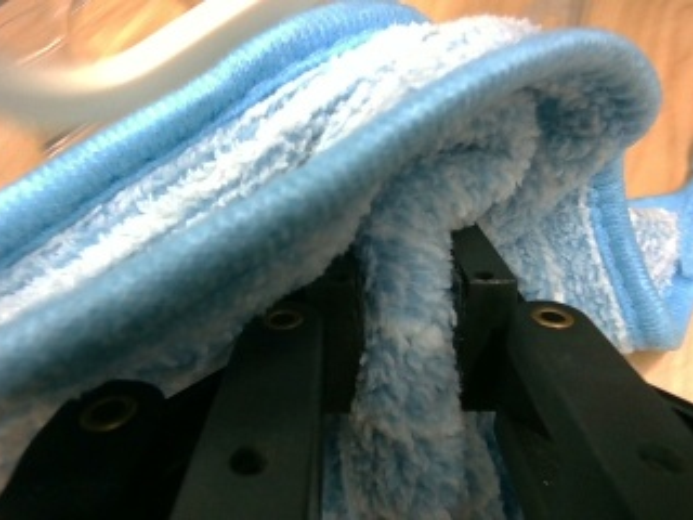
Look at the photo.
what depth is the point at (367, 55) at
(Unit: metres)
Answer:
Depth: 0.079 metres.
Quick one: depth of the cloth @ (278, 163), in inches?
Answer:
Around 2.9 inches.
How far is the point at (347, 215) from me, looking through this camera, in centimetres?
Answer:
7.6 centimetres from the camera.
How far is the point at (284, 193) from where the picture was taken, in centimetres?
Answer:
It's 6.8 centimetres away.
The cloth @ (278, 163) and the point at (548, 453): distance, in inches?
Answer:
2.3 inches or so.
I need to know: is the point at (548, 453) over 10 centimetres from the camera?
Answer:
No
